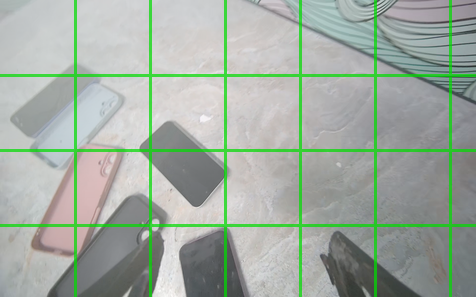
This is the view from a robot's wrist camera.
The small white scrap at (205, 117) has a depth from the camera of 12.2 inches.
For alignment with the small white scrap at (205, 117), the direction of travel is left.
